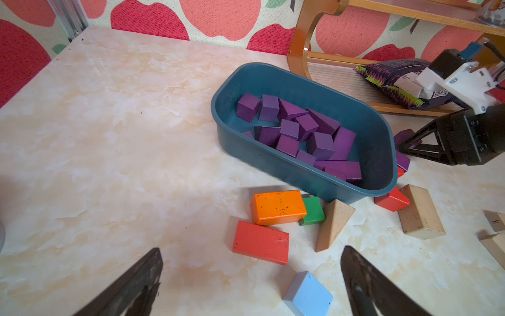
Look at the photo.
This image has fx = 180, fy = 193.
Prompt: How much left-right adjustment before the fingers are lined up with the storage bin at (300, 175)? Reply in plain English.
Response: The side offset from the fingertips to the storage bin at (300, 175) works out to 2.5 inches to the right.

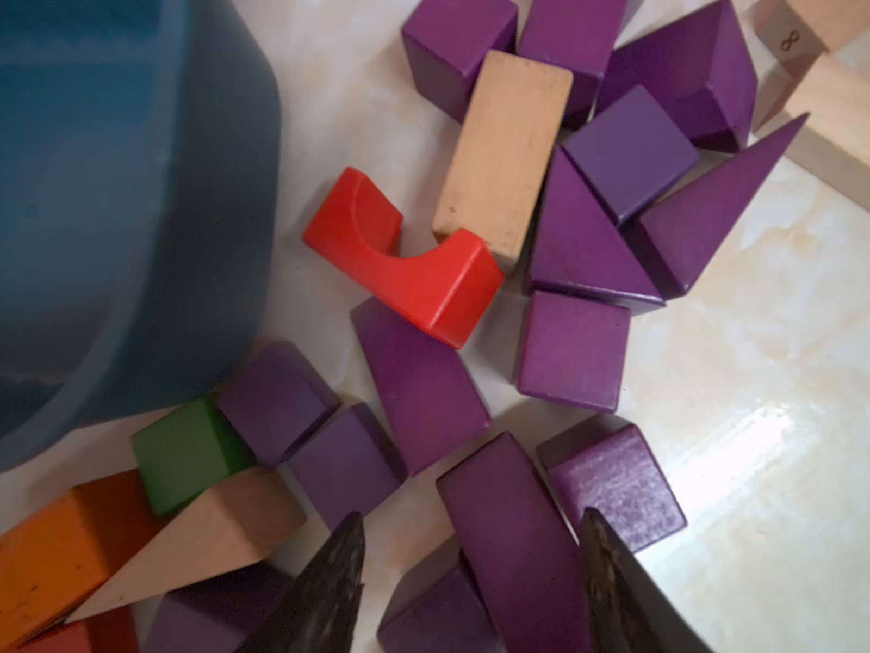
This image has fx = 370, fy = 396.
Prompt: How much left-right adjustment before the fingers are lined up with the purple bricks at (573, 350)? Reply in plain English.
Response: The side offset from the fingertips to the purple bricks at (573, 350) works out to 1.2 inches to the right.

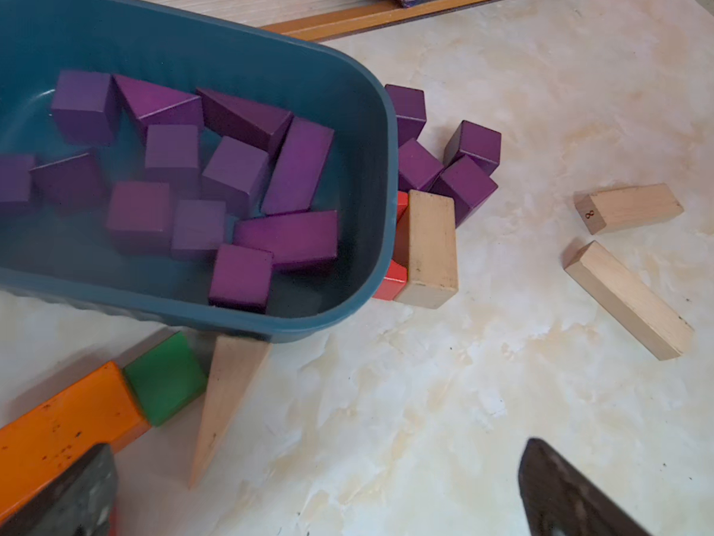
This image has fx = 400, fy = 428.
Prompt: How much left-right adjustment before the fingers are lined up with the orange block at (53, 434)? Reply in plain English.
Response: The side offset from the fingertips to the orange block at (53, 434) works out to 4.2 inches to the left.

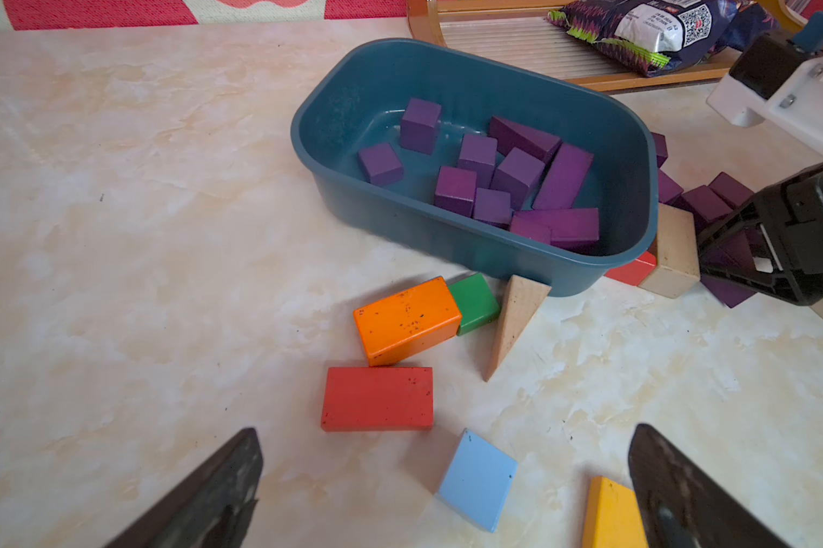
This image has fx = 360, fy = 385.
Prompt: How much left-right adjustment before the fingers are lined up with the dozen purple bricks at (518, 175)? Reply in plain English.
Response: The side offset from the fingertips to the dozen purple bricks at (518, 175) works out to 2.4 inches to the right.

